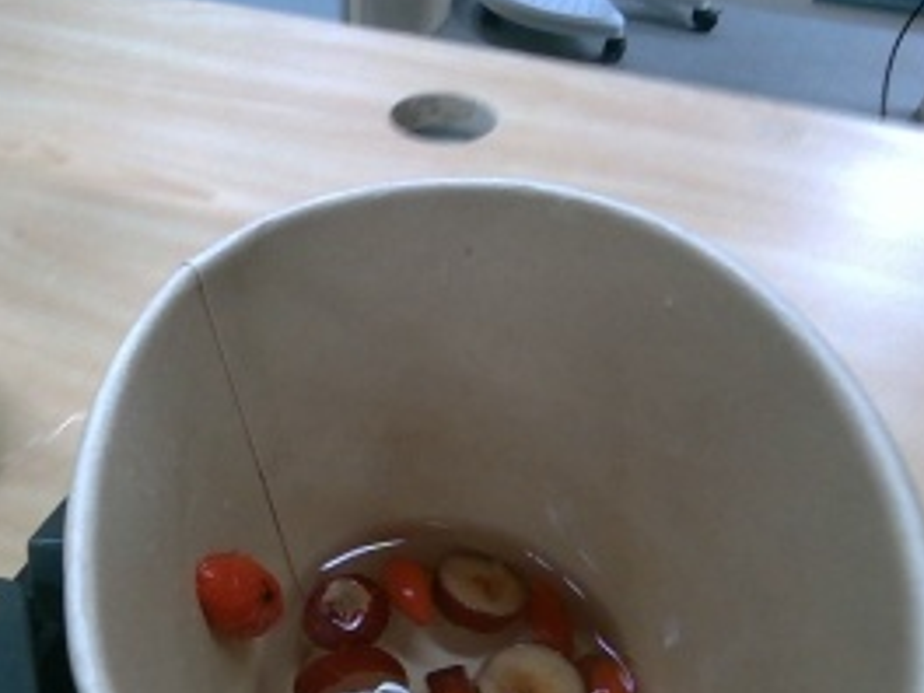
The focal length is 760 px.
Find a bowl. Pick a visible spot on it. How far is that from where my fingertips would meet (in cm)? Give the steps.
Where the fingertips would meet: pixel (435, 450), depth ≈ 11.2 cm
Bowl: pixel (456, 355), depth ≈ 11.5 cm
Forward = object depth - fingertip depth = 11.5 - 11.2 = 0.3 cm
Right of the fingertips ≈ 0.3 cm
Down from the fingertips ≈ -1.4 cm
Straight-line distance = √(forward² + right² + down²) = √(0.3² + 0.3² + (-1.4)²) = 1.5 cm
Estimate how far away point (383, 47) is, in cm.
40.8
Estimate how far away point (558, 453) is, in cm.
12.4
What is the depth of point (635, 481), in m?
0.110
